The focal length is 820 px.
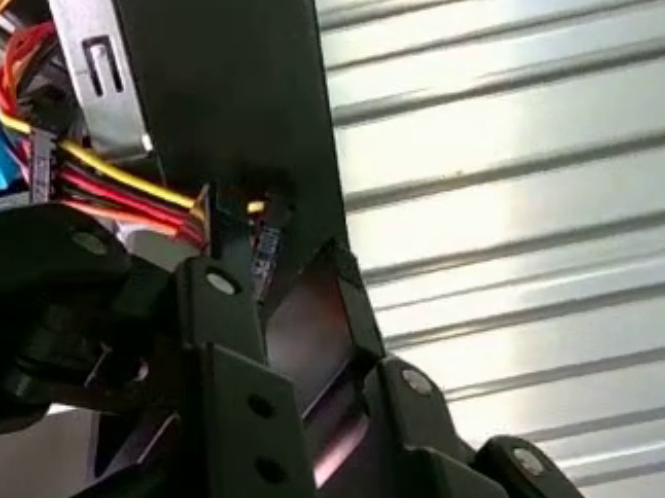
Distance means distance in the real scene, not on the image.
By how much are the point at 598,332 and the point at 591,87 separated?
0.416ft

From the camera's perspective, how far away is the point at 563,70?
35.9cm

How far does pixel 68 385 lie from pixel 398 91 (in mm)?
267

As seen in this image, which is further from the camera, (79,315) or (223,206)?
(223,206)

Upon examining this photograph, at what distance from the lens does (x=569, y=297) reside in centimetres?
41.3

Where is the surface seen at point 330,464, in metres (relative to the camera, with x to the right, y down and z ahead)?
(0.000, 0.033, 0.123)

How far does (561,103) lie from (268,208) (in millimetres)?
233

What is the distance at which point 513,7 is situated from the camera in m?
0.34

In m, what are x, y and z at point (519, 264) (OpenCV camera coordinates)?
(0.086, 0.008, 0.400)

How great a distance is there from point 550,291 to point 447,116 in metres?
0.11

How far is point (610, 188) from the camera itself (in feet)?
1.27

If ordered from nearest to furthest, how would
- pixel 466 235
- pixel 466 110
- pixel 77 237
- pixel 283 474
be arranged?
pixel 283 474 → pixel 77 237 → pixel 466 110 → pixel 466 235

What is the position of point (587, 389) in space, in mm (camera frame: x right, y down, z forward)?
(131, 74, 441)

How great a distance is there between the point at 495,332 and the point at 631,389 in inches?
3.47

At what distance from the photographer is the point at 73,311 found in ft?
0.34

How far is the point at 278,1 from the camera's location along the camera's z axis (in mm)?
154

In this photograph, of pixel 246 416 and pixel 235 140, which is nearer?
pixel 246 416

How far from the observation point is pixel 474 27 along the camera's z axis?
1.129ft

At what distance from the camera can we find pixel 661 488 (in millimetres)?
483

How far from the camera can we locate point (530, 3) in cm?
34.4

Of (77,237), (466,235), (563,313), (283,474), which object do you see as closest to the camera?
(283,474)

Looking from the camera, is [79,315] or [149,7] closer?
[79,315]

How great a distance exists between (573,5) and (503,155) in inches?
2.55
